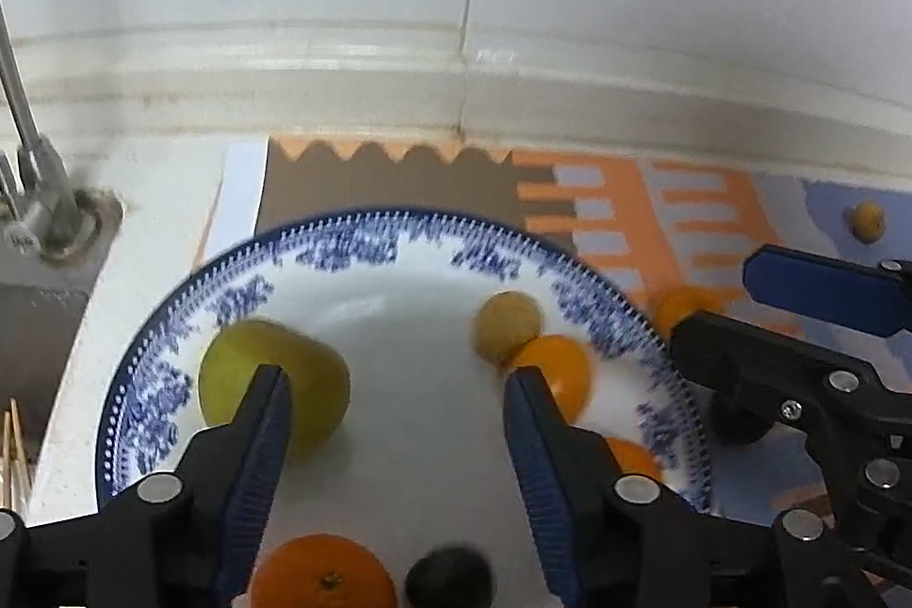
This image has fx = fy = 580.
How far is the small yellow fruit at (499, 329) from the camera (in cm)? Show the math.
Actual size ~ 3.0 cm
Edge pixels: (476, 351), (533, 299)
Size in the image = sqrt((533 - 476)**2 + (351 - 299)**2) = 77 px
Distance = focal length * actual size / size in the image = 580 * 3.0 / 77 = 22.6 cm
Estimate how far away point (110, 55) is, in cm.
30.0
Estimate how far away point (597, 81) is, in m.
0.323
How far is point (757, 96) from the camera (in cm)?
33.3
